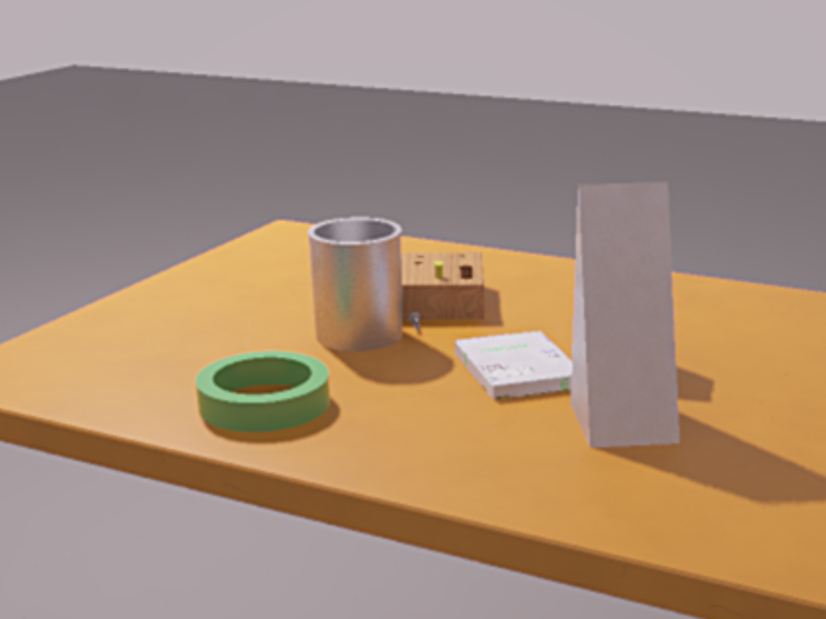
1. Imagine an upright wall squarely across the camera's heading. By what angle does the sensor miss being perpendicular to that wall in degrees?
70 deg
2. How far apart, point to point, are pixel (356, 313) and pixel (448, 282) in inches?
4.5 in
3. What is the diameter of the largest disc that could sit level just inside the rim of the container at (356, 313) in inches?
2.8 in
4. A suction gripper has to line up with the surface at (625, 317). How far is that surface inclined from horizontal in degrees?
66 deg
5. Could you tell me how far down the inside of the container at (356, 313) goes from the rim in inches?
3.5 in
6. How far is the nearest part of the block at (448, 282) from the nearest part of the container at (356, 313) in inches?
0.2 in
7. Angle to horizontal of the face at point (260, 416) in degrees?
90 deg
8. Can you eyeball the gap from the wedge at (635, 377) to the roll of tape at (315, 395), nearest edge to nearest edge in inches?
7.3 in
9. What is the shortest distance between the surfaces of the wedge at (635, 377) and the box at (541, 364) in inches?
1.0 in
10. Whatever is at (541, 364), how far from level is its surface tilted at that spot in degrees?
0 deg
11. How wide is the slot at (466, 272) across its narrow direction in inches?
0.5 in
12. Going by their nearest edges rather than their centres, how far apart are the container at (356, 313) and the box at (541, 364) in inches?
2.3 in
